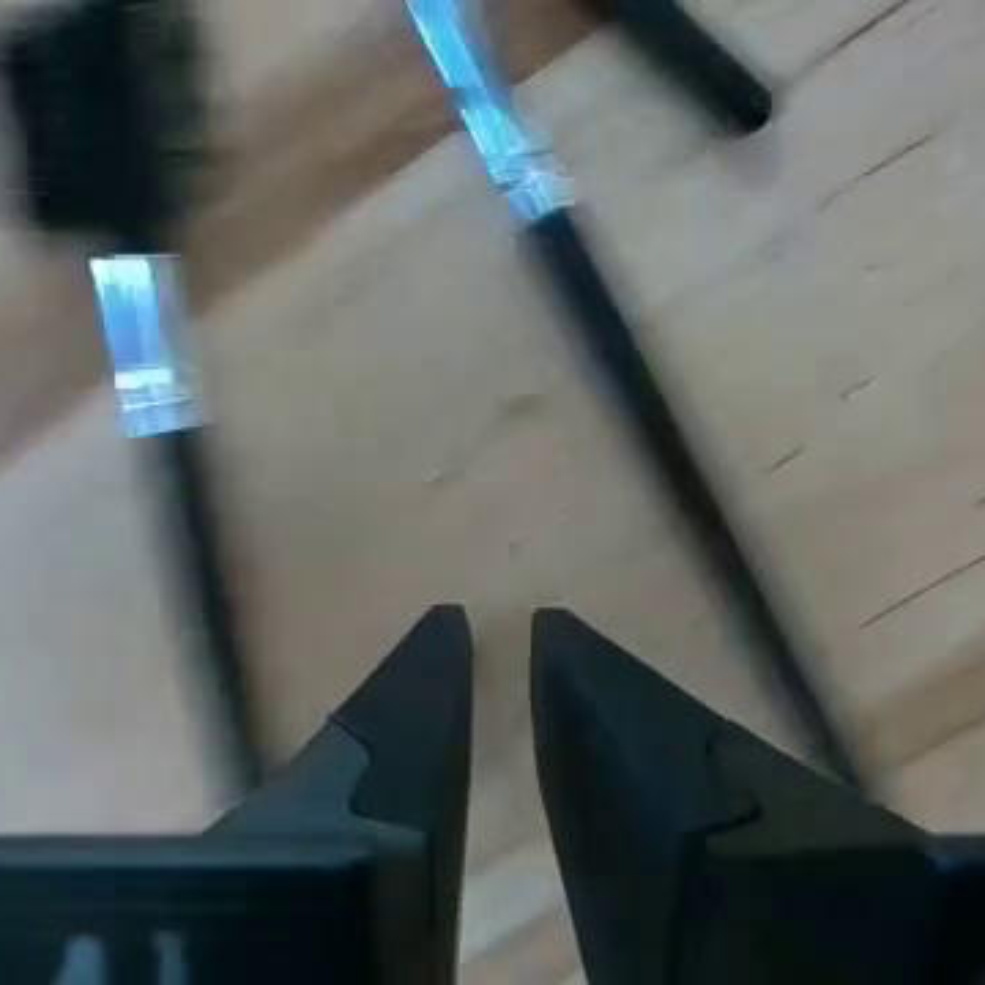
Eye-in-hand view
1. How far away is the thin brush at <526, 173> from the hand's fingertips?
about 5.8 cm
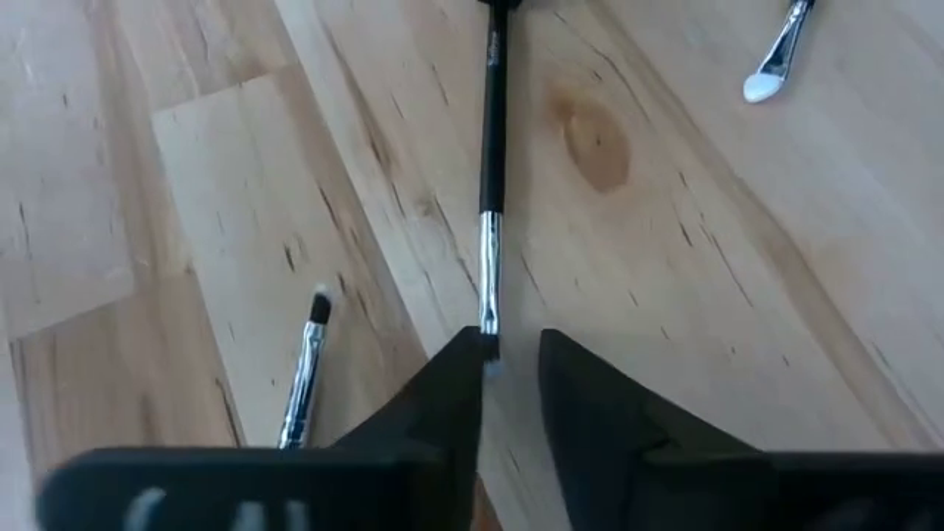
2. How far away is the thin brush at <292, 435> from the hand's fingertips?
about 5.3 cm
